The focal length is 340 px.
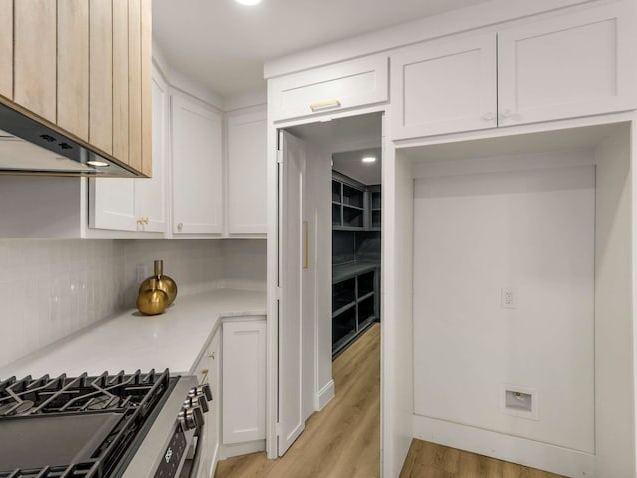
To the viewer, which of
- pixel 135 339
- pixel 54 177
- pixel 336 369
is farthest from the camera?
pixel 336 369

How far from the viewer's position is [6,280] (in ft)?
4.20

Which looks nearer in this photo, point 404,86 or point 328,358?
point 404,86

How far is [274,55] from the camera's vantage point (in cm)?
198

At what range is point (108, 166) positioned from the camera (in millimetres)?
970

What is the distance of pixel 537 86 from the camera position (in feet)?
4.74

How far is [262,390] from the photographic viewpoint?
2.11 m

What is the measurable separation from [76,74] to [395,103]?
1404 mm

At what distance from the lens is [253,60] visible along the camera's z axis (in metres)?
2.04

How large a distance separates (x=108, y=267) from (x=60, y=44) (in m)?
1.71

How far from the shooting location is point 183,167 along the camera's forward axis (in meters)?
2.21

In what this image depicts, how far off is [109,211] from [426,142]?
145cm

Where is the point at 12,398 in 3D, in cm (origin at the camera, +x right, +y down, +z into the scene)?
(-88, 46, 99)

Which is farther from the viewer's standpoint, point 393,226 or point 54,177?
point 393,226

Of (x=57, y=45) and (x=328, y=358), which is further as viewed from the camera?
(x=328, y=358)

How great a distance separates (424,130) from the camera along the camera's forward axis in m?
1.65

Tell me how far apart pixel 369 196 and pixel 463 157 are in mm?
3222

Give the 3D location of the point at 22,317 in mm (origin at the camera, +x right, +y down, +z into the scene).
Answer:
(-1173, 311, 1358)

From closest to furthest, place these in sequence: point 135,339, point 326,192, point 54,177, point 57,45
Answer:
1. point 57,45
2. point 54,177
3. point 135,339
4. point 326,192

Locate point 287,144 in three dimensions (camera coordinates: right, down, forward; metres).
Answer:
(-0.19, -0.57, 2.08)

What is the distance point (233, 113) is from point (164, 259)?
46.8 inches

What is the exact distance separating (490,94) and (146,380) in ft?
5.83

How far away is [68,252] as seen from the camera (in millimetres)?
1645
